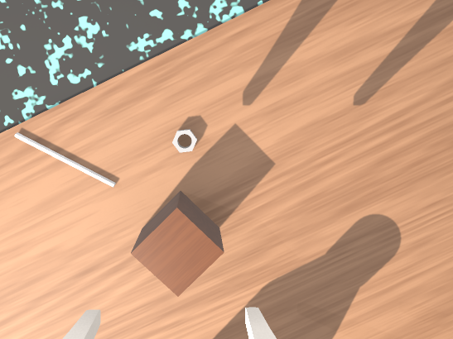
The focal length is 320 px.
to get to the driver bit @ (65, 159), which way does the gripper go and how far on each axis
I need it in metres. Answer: Left by 0.070 metres, up by 0.054 metres, forward by 0.069 metres
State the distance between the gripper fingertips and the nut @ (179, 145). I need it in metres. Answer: About 0.090 metres
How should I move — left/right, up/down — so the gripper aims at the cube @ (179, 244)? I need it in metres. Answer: Right by 0.000 metres, up by 0.014 metres
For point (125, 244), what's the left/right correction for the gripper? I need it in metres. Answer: Left by 0.036 metres
